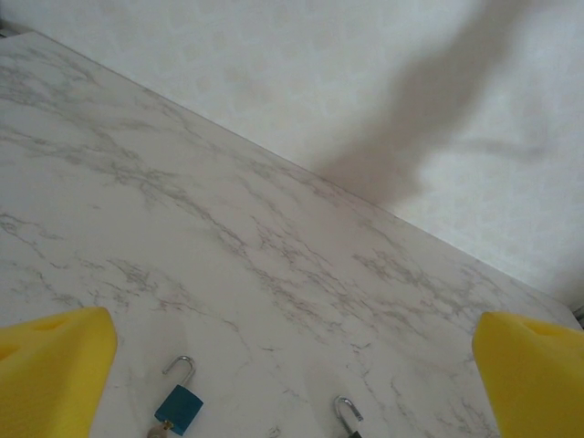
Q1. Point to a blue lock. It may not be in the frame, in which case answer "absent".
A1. <178, 403>

